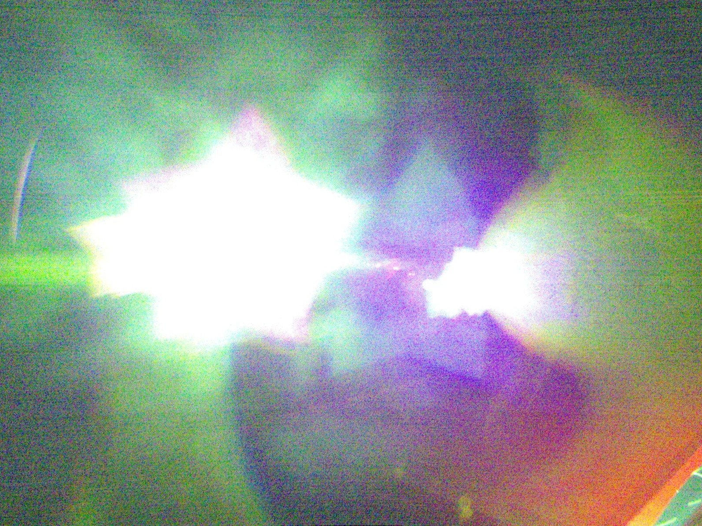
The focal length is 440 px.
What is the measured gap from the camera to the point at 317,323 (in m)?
9.49

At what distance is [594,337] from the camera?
28.5 ft

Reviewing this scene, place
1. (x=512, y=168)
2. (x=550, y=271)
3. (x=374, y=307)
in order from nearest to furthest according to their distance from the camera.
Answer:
(x=374, y=307), (x=550, y=271), (x=512, y=168)

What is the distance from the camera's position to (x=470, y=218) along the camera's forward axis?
39.8 metres

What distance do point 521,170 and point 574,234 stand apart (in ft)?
37.0

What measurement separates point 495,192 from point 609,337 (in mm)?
33245

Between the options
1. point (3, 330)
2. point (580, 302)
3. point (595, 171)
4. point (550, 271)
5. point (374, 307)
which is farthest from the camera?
point (595, 171)

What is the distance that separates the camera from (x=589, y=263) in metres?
29.9

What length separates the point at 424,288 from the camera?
619 inches

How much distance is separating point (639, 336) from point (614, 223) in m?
36.0

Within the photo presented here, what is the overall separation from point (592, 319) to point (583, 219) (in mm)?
33833

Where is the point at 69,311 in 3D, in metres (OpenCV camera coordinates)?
(-5.56, 0.93, 8.71)

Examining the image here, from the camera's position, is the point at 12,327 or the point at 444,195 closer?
the point at 12,327

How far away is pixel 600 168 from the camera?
41.6 m

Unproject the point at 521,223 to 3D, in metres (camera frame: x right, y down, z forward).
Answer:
(15.57, -3.44, 39.42)

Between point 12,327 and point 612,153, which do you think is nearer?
point 12,327

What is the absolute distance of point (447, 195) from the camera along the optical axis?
42602 mm

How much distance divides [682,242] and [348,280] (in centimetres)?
3698

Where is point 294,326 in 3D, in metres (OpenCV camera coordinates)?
(-1.16, 1.27, 9.04)

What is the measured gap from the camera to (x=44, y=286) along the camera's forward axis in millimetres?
9173

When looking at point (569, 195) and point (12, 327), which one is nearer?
point (12, 327)

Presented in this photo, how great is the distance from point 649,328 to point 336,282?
798cm

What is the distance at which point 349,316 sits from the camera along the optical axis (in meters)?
10.6
